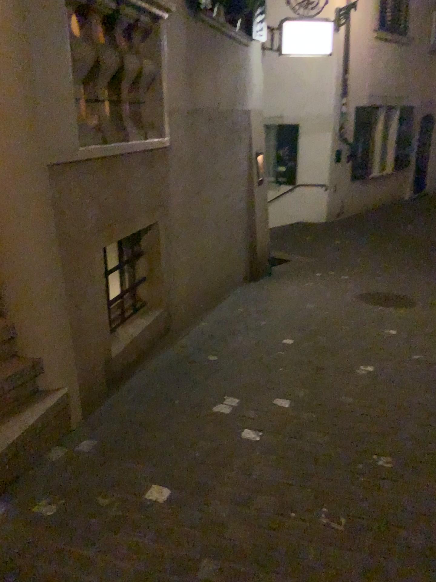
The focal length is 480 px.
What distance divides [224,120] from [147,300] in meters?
2.29

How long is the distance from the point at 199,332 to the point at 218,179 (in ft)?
5.39

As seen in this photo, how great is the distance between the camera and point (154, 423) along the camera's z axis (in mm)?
2699

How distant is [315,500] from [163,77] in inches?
114

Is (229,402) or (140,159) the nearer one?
(229,402)

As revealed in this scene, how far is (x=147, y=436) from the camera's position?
2.55 meters

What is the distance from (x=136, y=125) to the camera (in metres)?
3.23

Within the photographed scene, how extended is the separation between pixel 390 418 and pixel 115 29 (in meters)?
2.85

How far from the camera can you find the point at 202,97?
431cm

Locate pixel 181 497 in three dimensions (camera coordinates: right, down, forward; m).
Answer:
(-0.15, 0.92, 2.08)

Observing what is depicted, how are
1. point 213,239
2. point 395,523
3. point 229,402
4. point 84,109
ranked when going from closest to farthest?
point 395,523, point 84,109, point 229,402, point 213,239

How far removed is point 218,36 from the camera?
447 centimetres

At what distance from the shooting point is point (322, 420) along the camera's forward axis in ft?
9.35

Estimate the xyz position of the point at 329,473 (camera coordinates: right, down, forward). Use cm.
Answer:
(55, 91, 233)

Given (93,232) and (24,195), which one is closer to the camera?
(24,195)

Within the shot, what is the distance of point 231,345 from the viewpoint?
4.01 meters

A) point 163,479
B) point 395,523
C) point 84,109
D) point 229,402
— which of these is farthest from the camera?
point 229,402

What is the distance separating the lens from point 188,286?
442cm

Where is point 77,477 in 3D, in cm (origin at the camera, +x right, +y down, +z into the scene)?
(-63, 87, 217)

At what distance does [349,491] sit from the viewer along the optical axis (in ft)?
7.23

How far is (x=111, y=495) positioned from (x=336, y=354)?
7.82 feet

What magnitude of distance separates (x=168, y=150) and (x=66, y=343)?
1824 mm
